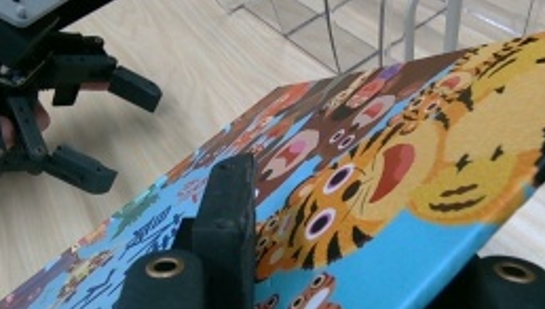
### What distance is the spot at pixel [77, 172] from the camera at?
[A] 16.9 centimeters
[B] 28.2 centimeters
B

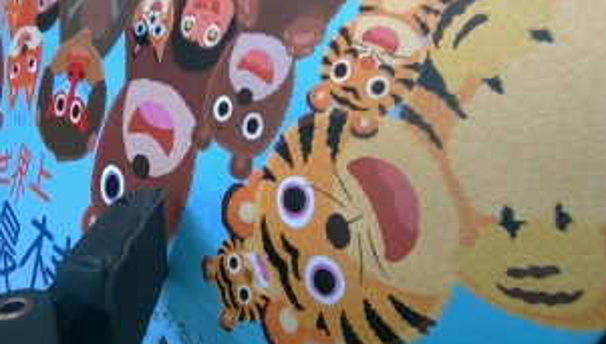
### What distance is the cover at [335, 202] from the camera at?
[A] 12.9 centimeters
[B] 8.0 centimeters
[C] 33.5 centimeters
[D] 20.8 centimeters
B

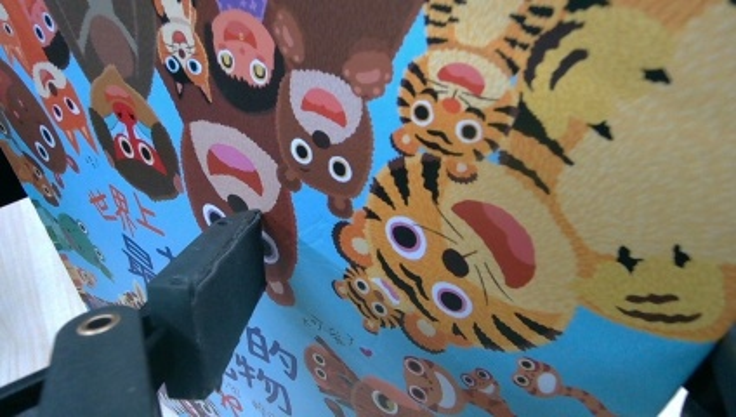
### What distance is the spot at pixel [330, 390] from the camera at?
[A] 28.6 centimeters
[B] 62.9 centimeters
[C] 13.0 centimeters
C

